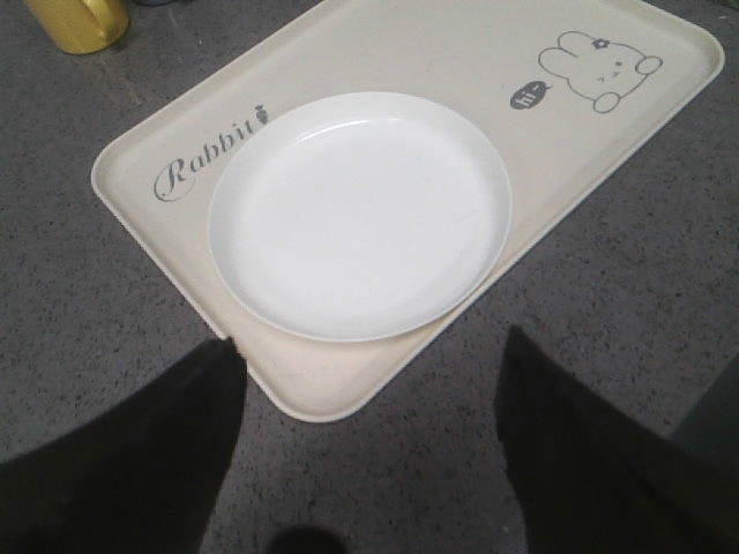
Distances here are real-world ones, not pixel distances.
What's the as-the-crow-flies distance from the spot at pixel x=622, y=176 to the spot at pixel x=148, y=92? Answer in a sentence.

The spot at pixel x=622, y=176 and the spot at pixel x=148, y=92 sit about 0.353 meters from each other.

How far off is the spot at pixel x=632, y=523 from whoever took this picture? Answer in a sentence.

From the viewpoint of this photo, the spot at pixel x=632, y=523 is 0.071 meters away.

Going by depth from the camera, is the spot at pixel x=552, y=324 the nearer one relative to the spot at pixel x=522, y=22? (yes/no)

Yes.

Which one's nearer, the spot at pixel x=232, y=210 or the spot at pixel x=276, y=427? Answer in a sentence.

Weighing the spot at pixel x=232, y=210 against the spot at pixel x=276, y=427 for camera distance, the nearer is the spot at pixel x=276, y=427.

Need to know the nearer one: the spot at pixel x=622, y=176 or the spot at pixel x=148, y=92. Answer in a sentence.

Between the spot at pixel x=622, y=176 and the spot at pixel x=148, y=92, the one that comes first in depth is the spot at pixel x=622, y=176.

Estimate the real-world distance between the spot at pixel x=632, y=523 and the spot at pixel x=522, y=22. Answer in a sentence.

The estimated distance from the spot at pixel x=522, y=22 to the spot at pixel x=632, y=523 is 0.425 meters.

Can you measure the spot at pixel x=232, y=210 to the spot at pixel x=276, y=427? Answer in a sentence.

Between the spot at pixel x=232, y=210 and the spot at pixel x=276, y=427, the distance is 0.139 meters.

